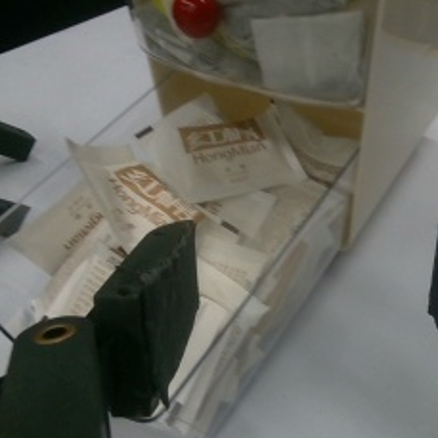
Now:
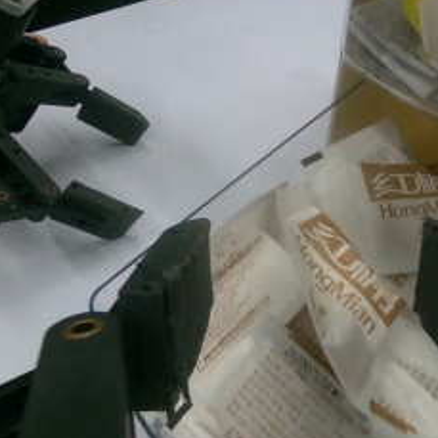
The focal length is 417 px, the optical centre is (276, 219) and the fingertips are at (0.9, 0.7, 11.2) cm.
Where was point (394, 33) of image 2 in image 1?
[161, 22]
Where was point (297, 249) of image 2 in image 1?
[110, 188]
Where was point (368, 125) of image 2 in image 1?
[188, 100]
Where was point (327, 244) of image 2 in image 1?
[139, 183]
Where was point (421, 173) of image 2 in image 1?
[229, 128]
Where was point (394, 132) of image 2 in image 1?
[211, 103]
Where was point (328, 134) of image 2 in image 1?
[158, 113]
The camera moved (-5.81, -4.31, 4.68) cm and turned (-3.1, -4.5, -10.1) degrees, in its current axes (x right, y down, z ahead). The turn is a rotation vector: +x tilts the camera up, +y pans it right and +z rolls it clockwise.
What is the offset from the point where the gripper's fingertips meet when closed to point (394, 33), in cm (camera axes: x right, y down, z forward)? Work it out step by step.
Match in image 1: (161, 22)
Lens distortion: small
With the camera's turn undone = (161, 22) rotated by (3.1, 4.5, 10.1) degrees = (231, -18)
Parallax in x = 231 - 394 = -163 px
Pixels from centre = 231 - 276 = -45 px
Depth = (focal length * move right - pixels from centre * move ahead) / parallax = (417 * (-5.81) - (-45) * 4.68) / (-163) = (-2422.77 - (-210.6)) / (-163) = -2212.17 / (-163) = 13.6 cm
Right of the camera = (x - centre x) * depth / focal length = (394 - 276) * 13.6 / 417 = 3.8 cm
Down from the camera = (y - centre y) * depth / focal length = (33 - 219) * 13.6 / 417 = -6.1 cm
Offset = (right, down, depth) - fingertips = (3.8, -6.1, 13.6) - (0.9, 0.7, 11.2) = (2.9, -6.8, 2.4) cm
If I closed now, would that point be between the fingertips? no
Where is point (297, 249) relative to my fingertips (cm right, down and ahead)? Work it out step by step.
Match in image 1: (110, 188)
Lens distortion: small
With the camera's turn undone = (110, 188) rotated by (3.1, 4.5, 10.1) degrees = (155, 141)
Parallax in x = 155 - 297 = -142 px
Pixels from centre = 155 - 276 = -121 px
Depth = (focal length * move right - pixels from centre * move ahead) / parallax = (417 * (-5.81) - (-121) * 4.68) / (-142) = (-2422.77 - (-566.28)) / (-142) = -1856.49 / (-142) = 13.1 cm
Right of the camera = (x - centre x) * depth / focal length = (297 - 276) * 13.1 / 417 = 0.7 cm
Down from the camera = (y - centre y) * depth / focal length = (249 - 219) * 13.1 / 417 = 0.9 cm
Offset = (right, down, depth) - fingertips = (0.7, 0.9, 13.1) - (0.9, 0.7, 11.2) = (-0.2, 0.2, 1.9) cm
If I closed now, would that point be between the fingertips? no
